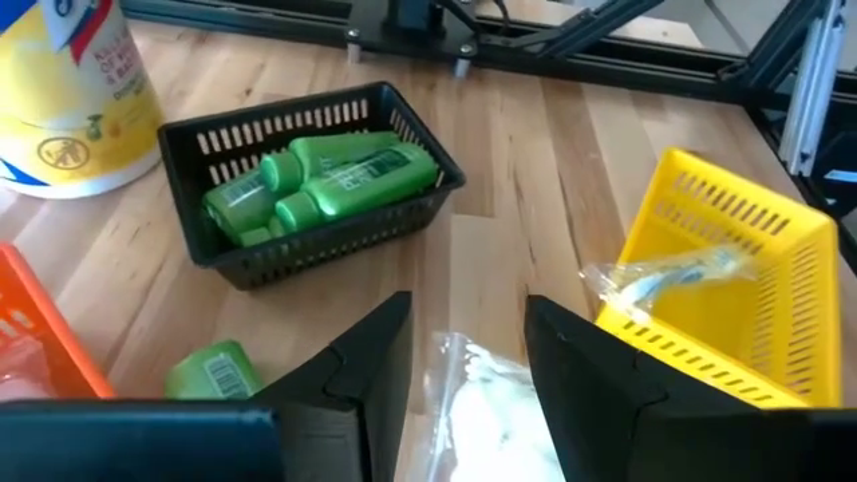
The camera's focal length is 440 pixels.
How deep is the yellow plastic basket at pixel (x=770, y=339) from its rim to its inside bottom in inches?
roughly 2.1 in
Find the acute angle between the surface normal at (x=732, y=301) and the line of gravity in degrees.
roughly 5 degrees
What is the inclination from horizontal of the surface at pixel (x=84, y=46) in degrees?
roughly 90 degrees
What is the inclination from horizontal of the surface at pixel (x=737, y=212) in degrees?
roughly 79 degrees
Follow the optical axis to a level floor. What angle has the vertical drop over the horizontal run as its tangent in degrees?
roughly 52 degrees
